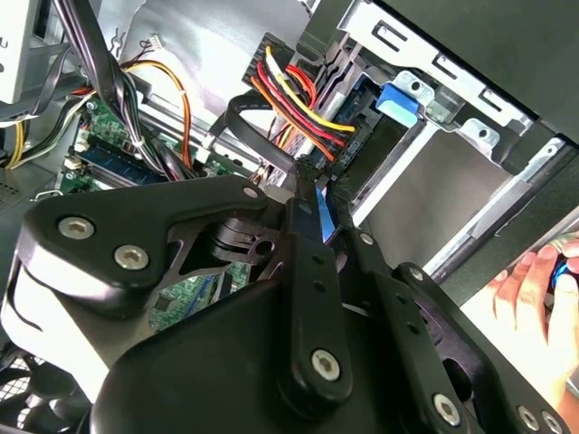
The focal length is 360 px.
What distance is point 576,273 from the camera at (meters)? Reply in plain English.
Point 576,273 is at a depth of 0.324 meters.
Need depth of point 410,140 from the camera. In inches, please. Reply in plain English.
From the viewpoint of this photo, point 410,140 is 6.1 inches away.
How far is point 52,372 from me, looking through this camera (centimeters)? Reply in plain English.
In this image, the depth of point 52,372 is roughly 31.6 centimeters.
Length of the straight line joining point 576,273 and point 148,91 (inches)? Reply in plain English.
Going straight from point 576,273 to point 148,91 covers 16.2 inches.
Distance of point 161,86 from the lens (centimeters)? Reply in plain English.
Seen from the camera, point 161,86 lies at a depth of 29.2 centimeters.
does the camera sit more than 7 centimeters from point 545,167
yes
